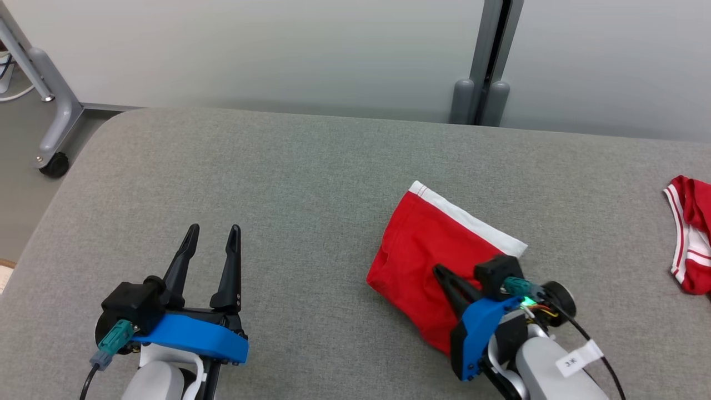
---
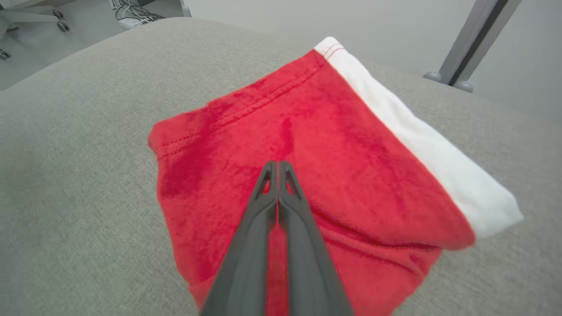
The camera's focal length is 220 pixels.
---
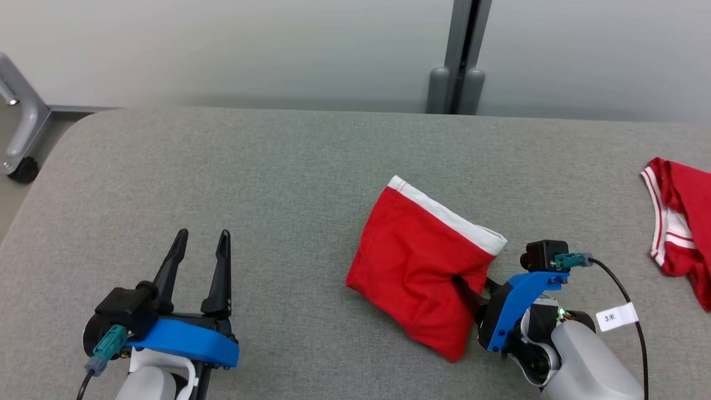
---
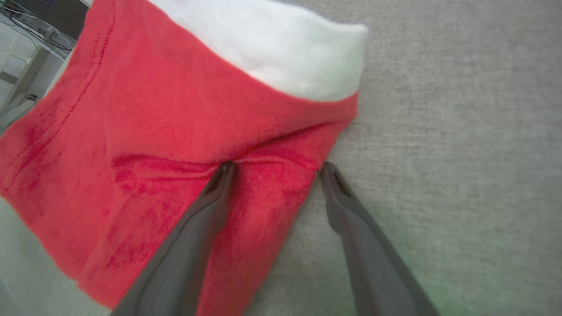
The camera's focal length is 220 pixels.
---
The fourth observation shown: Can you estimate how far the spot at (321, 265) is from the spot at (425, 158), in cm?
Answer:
6.3 cm
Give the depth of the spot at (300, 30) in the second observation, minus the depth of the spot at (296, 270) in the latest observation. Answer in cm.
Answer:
55.5 cm
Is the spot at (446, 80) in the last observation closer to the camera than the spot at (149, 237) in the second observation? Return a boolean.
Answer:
True
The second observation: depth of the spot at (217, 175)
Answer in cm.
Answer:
12.3 cm
